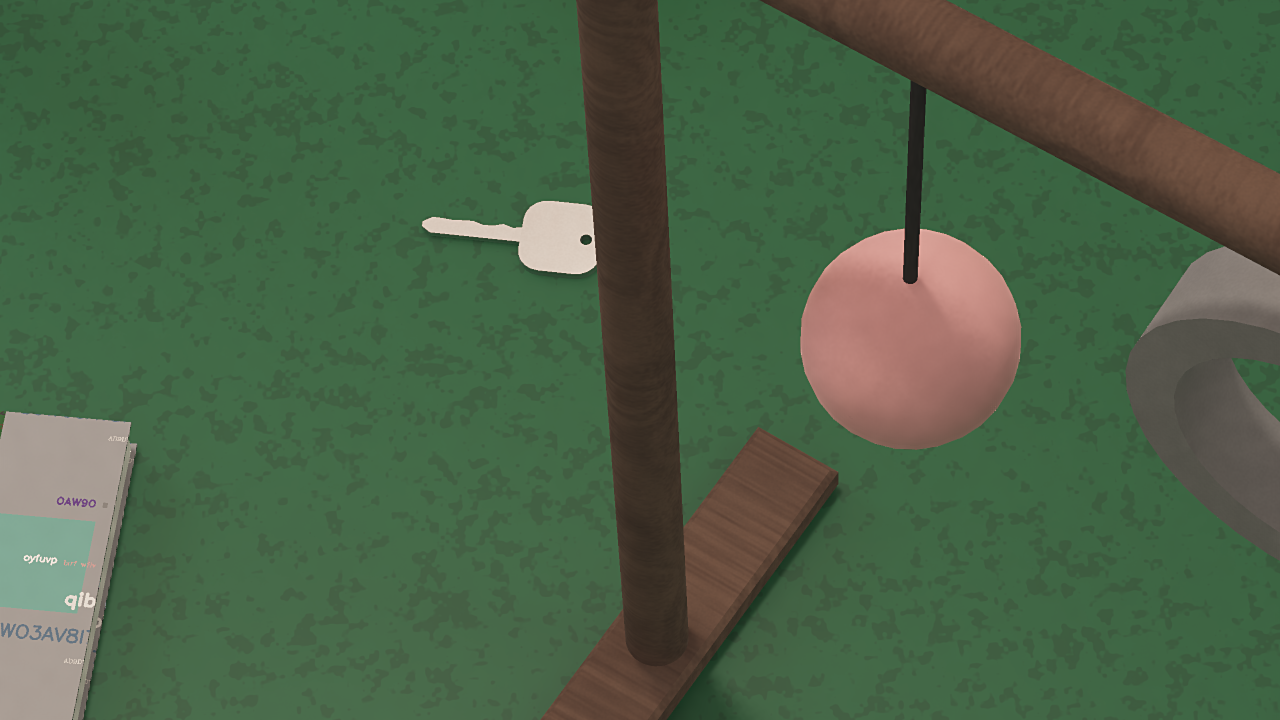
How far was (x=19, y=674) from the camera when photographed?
52.31 inches

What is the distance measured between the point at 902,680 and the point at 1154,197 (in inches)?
16.39

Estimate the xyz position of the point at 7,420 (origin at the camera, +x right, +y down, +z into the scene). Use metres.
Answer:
(-0.200, 0.019, 1.374)

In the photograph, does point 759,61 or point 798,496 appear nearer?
point 798,496

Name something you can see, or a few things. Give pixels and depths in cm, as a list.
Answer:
- ball (910, 341): 105.3 cm

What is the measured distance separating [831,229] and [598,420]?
0.339 feet

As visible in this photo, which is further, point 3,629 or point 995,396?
point 3,629

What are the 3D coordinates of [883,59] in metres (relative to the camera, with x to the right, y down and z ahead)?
(0.054, -0.067, 0.964)

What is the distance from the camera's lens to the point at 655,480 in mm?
1225

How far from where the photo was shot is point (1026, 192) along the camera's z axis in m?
1.422

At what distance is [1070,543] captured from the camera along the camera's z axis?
4.452 feet

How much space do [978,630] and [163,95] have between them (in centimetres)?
33.4

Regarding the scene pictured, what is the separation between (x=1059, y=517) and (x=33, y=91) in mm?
375

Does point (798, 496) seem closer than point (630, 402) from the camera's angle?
No

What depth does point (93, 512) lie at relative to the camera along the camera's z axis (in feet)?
4.450

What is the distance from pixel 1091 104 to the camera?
3.100 ft

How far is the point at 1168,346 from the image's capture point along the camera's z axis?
100.7cm

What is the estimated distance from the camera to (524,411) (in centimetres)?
138.7
